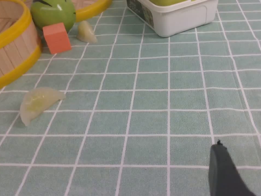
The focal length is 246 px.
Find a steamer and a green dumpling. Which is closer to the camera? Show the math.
Steamer: at (5, 62), depth ≈ 35.5 cm
Green dumpling: at (38, 102), depth ≈ 30.9 cm
Comparison: 30.9 < 35.5
Closer: green dumpling
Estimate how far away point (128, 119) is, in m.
0.299
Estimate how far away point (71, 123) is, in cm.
30.2
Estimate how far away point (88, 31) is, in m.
0.451
